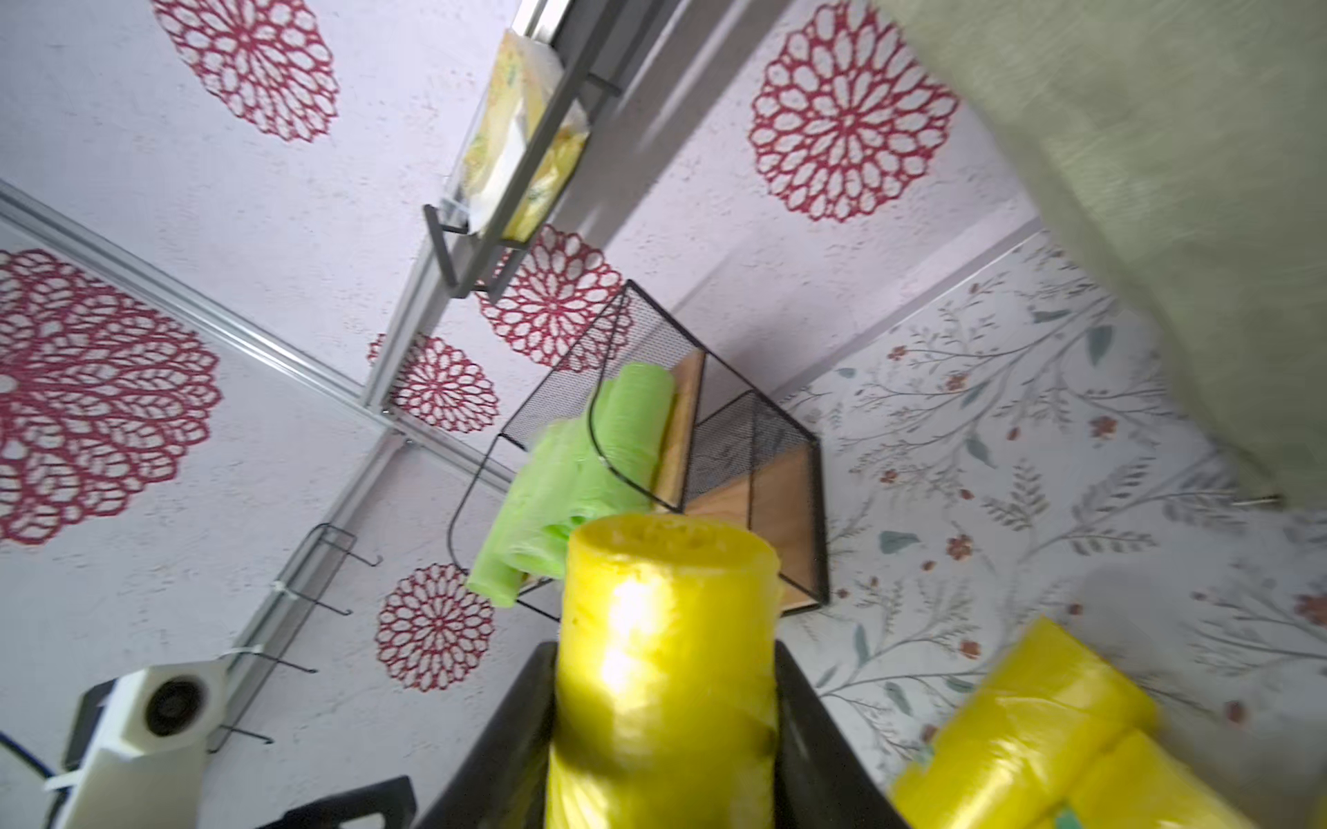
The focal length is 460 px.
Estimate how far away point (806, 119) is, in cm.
42.3
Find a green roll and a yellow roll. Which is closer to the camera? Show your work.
Green roll: pixel (633, 412), depth ≈ 36.6 cm
Yellow roll: pixel (665, 732), depth ≈ 6.7 cm
Depths: 6.7 < 36.6
Closer: yellow roll
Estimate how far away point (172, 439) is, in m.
0.622
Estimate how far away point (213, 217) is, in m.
0.591
